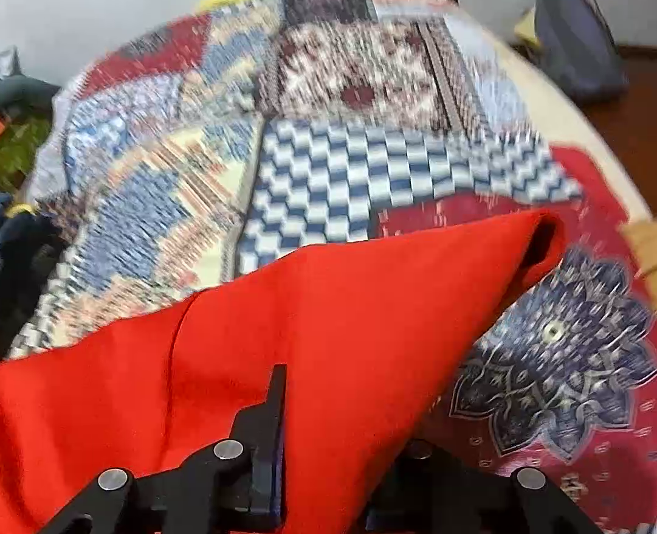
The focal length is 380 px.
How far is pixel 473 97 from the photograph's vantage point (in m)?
0.315

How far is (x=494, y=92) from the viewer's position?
1.018 ft

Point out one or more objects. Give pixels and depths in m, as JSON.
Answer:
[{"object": "patchwork quilt", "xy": [339, 176], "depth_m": 0.260}]

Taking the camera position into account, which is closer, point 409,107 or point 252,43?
point 409,107

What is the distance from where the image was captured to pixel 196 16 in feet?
1.787

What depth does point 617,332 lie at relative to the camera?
13.7 cm

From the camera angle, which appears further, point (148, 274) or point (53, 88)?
point (53, 88)

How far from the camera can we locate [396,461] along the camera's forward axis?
0.074 metres

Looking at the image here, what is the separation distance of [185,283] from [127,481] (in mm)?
186

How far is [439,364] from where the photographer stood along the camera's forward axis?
7.9 centimetres

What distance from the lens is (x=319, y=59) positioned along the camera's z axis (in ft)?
1.208

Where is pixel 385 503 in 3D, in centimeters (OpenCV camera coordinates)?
(1.2, 4.8, 6.5)

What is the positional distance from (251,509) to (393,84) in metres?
0.380

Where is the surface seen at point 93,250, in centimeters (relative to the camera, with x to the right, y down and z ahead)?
(-20.5, -1.7, 27.9)

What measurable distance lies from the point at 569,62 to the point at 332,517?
124.5cm

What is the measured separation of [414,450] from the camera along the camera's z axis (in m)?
0.076

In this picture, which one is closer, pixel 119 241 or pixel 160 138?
pixel 119 241

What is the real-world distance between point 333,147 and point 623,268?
214 millimetres
